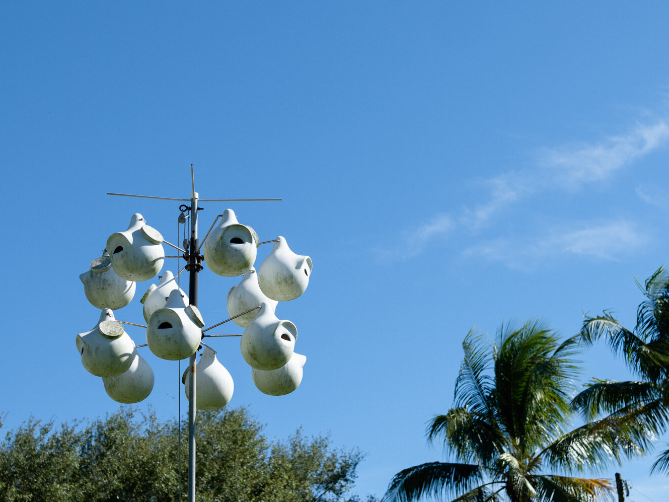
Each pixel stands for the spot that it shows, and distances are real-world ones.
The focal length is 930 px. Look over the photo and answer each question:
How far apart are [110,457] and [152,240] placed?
1651cm

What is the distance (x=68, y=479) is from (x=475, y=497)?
9.46 m

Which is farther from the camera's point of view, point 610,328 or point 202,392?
point 610,328

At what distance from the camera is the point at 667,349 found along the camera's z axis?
747 inches

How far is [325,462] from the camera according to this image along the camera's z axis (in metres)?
25.1

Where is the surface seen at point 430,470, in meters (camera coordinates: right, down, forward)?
(2.03, 4.63, 19.54)

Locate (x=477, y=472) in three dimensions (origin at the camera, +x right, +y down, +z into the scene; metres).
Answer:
(2.97, 4.59, 19.20)

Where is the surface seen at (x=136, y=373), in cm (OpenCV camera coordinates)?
(-148, 91, 694)

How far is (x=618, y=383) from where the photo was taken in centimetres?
1922

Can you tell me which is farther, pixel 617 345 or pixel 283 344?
pixel 617 345

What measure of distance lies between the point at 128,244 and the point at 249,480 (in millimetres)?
15637

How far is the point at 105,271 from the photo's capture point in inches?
291

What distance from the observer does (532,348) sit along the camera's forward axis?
1972 centimetres

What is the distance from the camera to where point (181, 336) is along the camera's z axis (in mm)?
6606

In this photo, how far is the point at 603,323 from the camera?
19.4 m

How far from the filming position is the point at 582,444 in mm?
18951

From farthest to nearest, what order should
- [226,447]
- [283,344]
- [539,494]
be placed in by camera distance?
[226,447], [539,494], [283,344]

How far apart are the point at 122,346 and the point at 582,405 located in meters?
14.4

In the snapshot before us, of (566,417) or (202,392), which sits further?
(566,417)

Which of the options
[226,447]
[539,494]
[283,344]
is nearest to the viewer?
[283,344]

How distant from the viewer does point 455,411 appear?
19.3 metres

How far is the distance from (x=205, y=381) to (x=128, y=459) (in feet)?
51.1

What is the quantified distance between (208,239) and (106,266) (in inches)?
32.9
